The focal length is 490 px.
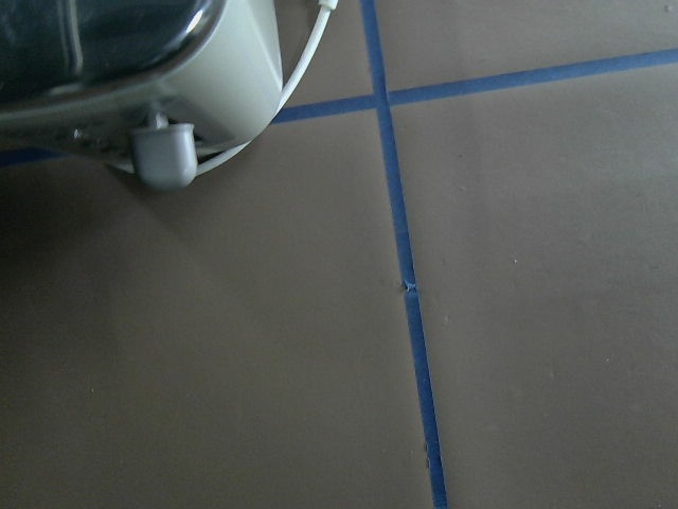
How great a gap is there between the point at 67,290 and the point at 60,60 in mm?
225

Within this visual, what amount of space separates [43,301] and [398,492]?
0.948 feet

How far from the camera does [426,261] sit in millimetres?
349

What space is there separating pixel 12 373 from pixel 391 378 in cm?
27.2

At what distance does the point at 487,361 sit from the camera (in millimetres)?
353

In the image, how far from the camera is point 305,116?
344 millimetres

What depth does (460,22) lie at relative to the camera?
340 mm

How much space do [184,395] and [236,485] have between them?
7.6 cm

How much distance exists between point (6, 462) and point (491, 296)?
0.370 metres

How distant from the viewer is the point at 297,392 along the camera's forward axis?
354 millimetres

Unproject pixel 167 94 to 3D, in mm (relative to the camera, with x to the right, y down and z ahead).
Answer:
(-66, -63, 190)

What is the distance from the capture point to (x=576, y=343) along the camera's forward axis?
0.353 metres

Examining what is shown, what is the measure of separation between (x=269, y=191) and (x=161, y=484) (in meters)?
0.226

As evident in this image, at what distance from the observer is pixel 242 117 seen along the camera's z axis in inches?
10.37

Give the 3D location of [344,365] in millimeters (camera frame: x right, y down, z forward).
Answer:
(4, 77, 353)

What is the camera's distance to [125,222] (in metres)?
0.347

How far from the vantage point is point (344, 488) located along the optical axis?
357 millimetres

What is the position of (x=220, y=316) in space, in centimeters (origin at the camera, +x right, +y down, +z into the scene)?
(-8.4, 4.2, 35.1)
